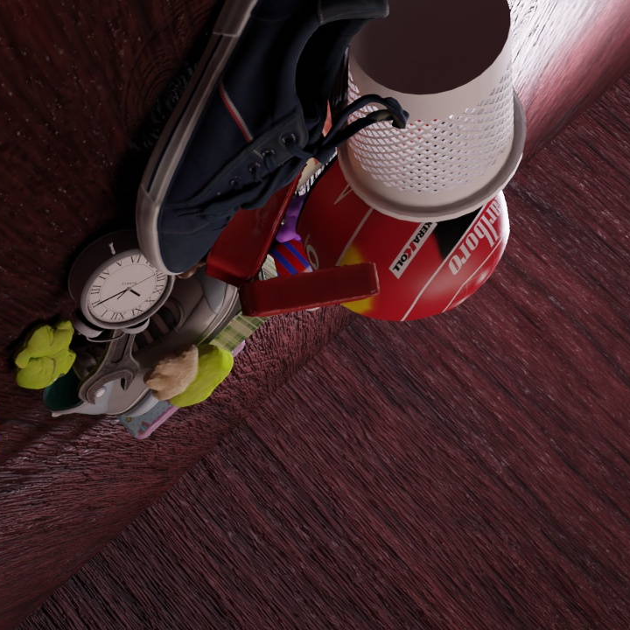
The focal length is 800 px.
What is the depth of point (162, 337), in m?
0.854
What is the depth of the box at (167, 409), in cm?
116.3
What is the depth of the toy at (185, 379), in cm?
90.1
